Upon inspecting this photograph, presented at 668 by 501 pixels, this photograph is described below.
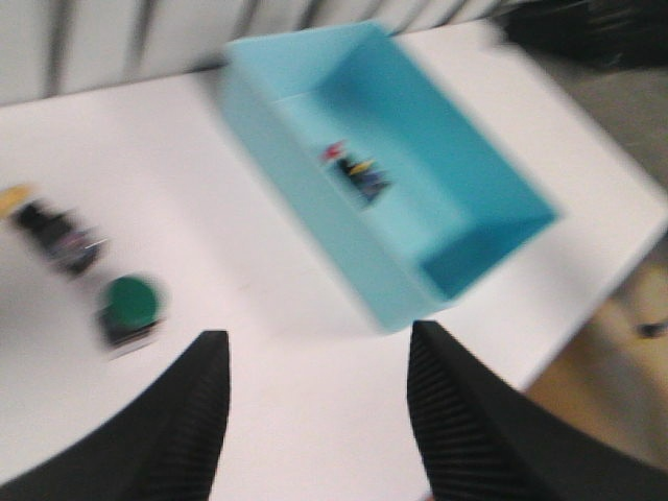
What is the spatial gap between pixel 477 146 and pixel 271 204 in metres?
0.255

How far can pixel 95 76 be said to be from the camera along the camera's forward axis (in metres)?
0.501

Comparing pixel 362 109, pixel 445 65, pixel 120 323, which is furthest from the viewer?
pixel 445 65

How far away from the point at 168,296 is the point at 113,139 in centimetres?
17.1

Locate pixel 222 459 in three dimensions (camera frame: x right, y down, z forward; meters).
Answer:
(-0.084, 0.175, 0.390)

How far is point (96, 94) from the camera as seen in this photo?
51.2 centimetres

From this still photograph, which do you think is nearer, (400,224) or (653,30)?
(653,30)

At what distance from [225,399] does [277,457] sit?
329 millimetres

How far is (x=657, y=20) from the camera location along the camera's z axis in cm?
30.0

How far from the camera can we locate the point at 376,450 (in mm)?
444

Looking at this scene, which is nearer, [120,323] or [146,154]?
[120,323]

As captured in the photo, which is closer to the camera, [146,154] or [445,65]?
[146,154]

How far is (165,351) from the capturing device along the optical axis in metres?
0.412

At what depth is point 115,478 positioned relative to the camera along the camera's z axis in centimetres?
6.5

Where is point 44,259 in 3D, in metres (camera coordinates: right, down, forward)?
(-0.230, 0.025, 0.409)

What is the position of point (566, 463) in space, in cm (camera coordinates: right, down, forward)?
(2.9, 3.0, 6.6)

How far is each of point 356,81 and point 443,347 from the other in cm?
62.1

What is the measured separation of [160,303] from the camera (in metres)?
0.356

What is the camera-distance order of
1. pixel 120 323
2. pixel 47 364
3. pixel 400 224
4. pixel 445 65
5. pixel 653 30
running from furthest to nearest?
pixel 445 65 → pixel 400 224 → pixel 47 364 → pixel 120 323 → pixel 653 30

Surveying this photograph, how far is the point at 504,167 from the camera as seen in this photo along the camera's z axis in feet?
1.935

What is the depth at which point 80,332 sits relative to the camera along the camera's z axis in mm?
393

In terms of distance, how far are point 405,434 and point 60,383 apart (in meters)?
0.286

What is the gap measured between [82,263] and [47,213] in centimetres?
4.9
